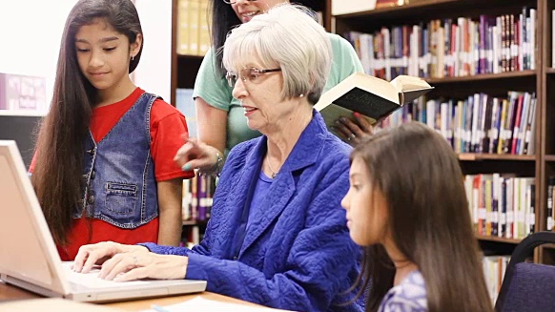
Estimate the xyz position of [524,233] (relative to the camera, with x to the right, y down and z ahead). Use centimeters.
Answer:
(122, 38, 364)

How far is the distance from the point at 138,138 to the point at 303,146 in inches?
21.3

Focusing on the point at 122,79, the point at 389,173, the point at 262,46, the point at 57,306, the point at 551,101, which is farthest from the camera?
the point at 551,101

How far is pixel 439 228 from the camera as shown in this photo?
1189mm

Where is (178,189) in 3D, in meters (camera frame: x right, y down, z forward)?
(-0.27, 0.09, 2.01)

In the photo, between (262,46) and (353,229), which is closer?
(353,229)

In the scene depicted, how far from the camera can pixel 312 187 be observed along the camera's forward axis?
1.58 metres

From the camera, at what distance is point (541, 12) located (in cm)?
347

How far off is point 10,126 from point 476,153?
2342mm

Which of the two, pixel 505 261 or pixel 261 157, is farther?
pixel 505 261

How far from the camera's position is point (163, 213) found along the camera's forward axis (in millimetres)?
1992

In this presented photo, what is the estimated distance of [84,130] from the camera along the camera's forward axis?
1993mm

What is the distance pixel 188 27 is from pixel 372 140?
257cm

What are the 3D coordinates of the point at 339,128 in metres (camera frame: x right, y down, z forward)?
(0.17, -0.07, 2.00)

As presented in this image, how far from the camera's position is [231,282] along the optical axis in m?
1.47

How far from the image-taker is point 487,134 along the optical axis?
12.5ft

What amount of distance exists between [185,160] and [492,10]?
2.63 meters

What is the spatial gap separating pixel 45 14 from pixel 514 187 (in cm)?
261

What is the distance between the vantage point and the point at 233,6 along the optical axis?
2.26 m

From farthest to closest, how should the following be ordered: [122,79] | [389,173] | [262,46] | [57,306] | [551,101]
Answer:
1. [551,101]
2. [122,79]
3. [262,46]
4. [389,173]
5. [57,306]

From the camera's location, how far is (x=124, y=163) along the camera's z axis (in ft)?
6.45

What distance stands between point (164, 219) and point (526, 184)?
2.23 m

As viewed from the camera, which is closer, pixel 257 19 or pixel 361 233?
pixel 361 233
